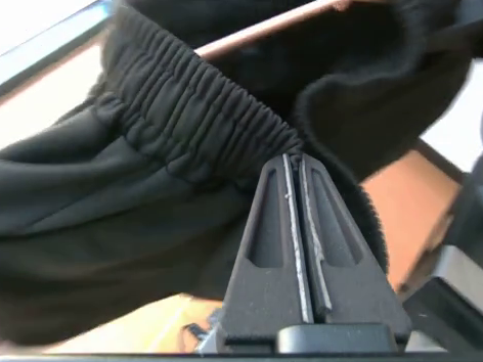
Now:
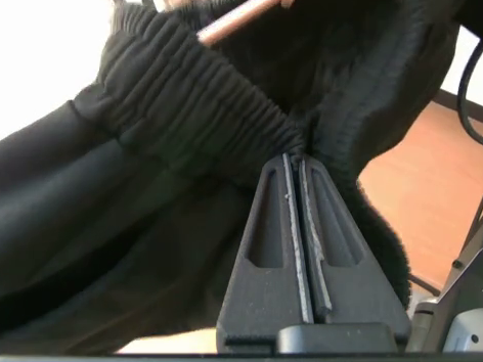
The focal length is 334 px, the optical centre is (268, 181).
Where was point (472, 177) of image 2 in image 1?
[409, 208]
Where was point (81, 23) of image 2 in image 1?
out of view
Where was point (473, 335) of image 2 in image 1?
hidden
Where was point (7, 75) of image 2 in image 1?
out of view
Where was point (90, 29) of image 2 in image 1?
out of view
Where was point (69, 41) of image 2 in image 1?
out of view
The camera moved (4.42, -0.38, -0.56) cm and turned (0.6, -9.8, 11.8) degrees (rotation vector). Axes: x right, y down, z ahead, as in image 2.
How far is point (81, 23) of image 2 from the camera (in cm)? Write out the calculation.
Same point in image 1: out of view, so can't triangulate
Depth ≈ 131.1 cm
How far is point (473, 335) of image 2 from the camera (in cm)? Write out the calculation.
Same point in image 1: hidden, so can't triangulate
Depth ≈ 36.1 cm
